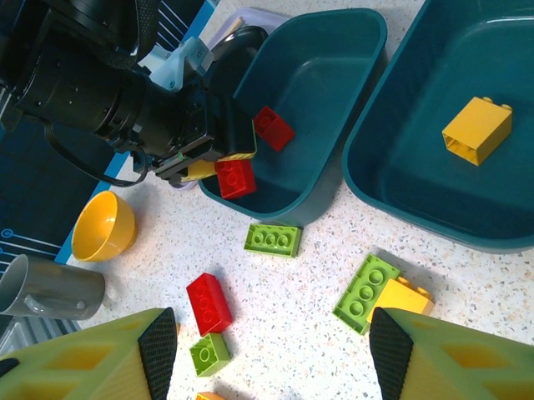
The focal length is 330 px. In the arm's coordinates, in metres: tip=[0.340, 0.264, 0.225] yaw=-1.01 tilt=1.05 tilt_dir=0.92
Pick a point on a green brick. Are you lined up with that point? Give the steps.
Green brick: pixel (210, 354)
Going straight down, the gripper lands at: (416, 355)
Offset right in the picture ≈ -0.194 m
Offset up in the picture ≈ 0.006 m
Picture right, in the arm's axes = (cos(yaw), sin(yaw)) = (cos(-1.01), sin(-1.01)) = (0.532, -0.847)
Picture up, in the arm's axes = (-sin(yaw), cos(yaw)) = (0.847, 0.532)
Move = offset right × picture right + offset up × picture up = -0.194 × (0.532, -0.847) + 0.006 × (0.847, 0.532) = (-0.098, 0.168) m
Target = tip + move = (0.340, 0.264) + (-0.098, 0.168) = (0.242, 0.432) m
Length of the move = √((-0.098)² + 0.168²) = 0.194 m
Lined up (within 0.02 m)? 0.194 ≥ 0.02, so no
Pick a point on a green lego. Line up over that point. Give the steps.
Green lego: pixel (353, 308)
Going straight down, the gripper lands at: (416, 355)
Offset right in the picture ≈ -0.043 m
Offset up in the picture ≈ 0.039 m
Picture right, in the arm's axes = (cos(yaw), sin(yaw)) = (cos(-1.01), sin(-1.01)) = (0.532, -0.847)
Picture up, in the arm's axes = (-sin(yaw), cos(yaw)) = (0.847, 0.532)
Move = offset right × picture right + offset up × picture up = -0.043 × (0.532, -0.847) + 0.039 × (0.847, 0.532) = (0.010, 0.057) m
Target = tip + move = (0.340, 0.264) + (0.010, 0.057) = (0.350, 0.321) m
Length of the move = √(0.010² + 0.057²) = 0.058 m
Lined up before the move (within 0.02 m)? 0.058 ≥ 0.02, so no
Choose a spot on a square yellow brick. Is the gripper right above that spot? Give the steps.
Square yellow brick: pixel (481, 127)
Going straight down, the gripper lands at: (416, 355)
Offset right in the picture ≈ 0.088 m
Offset up in the picture ≈ 0.159 m
Picture right, in the arm's axes = (cos(yaw), sin(yaw)) = (cos(-1.01), sin(-1.01)) = (0.532, -0.847)
Picture up, in the arm's axes = (-sin(yaw), cos(yaw)) = (0.847, 0.532)
Move = offset right × picture right + offset up × picture up = 0.088 × (0.532, -0.847) + 0.159 × (0.847, 0.532) = (0.181, 0.010) m
Target = tip + move = (0.340, 0.264) + (0.181, 0.010) = (0.521, 0.274) m
Length of the move = √(0.181² + 0.010²) = 0.181 m
Lined up (within 0.02 m)? 0.181 ≥ 0.02, so no
